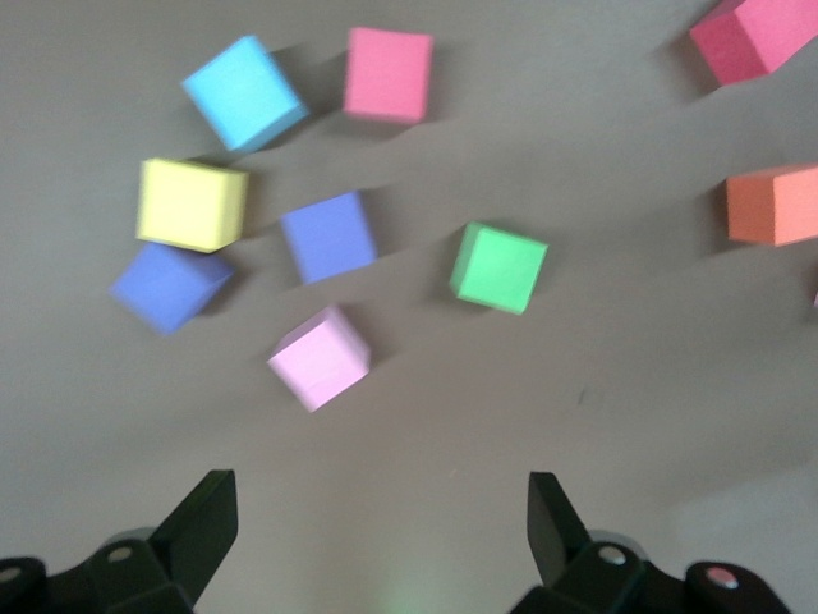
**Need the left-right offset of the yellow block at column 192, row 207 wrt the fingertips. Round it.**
It comes to 0.17 meters left.

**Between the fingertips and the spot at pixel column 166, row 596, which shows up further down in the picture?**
In the picture, the spot at pixel column 166, row 596 appears further down.

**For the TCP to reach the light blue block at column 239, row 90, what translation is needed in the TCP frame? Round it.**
0.12 meters left, 0.21 meters up and 0.23 meters forward, gripper frame.

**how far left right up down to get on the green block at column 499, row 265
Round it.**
I'd say 0.08 meters right and 0.08 meters up.

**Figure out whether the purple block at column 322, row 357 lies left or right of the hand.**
Confirmed: left.

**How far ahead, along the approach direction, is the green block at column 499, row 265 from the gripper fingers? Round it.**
Something like 0.26 meters.

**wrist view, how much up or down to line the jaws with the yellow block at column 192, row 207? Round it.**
Approximately 0.13 meters up.

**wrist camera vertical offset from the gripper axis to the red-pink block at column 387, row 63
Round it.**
Just 0.23 meters up.

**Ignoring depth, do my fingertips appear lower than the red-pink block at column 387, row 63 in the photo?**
Yes.

